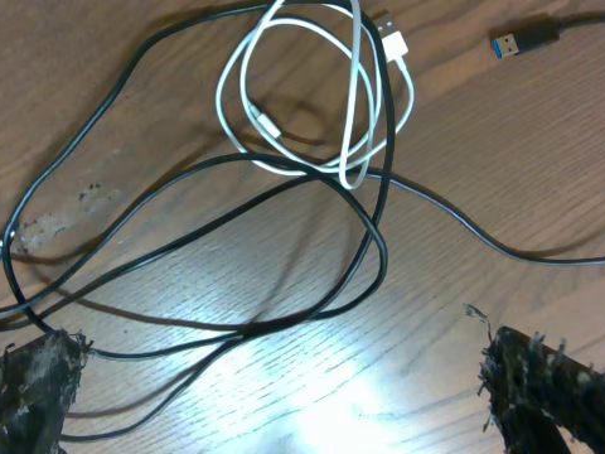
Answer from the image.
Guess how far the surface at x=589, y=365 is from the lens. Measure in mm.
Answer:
340 millimeters.
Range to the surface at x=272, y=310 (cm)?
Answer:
29 centimeters.
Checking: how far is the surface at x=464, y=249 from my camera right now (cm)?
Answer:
30 centimeters.
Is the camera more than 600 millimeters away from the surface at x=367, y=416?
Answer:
No.
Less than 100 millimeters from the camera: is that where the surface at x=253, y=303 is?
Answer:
No.
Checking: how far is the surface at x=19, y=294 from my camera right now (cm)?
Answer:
26 centimeters.
